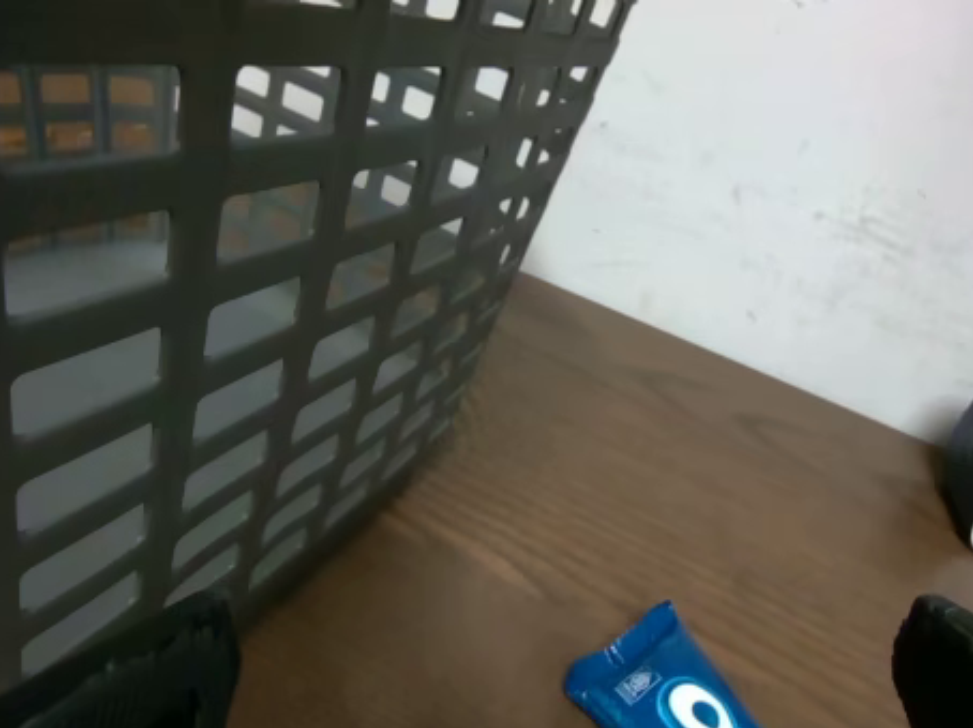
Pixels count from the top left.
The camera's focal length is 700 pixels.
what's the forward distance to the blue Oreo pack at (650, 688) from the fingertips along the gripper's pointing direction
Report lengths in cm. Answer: about 12.2 cm
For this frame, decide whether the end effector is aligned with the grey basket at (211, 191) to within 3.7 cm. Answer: no
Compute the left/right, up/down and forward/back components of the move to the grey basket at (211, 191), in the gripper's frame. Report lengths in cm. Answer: left: 5.8 cm, up: 5.1 cm and forward: 4.8 cm
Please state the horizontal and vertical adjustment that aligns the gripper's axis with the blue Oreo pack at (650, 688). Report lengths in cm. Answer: right: 3.5 cm and down: 15.4 cm
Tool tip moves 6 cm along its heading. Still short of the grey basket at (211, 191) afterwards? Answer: no
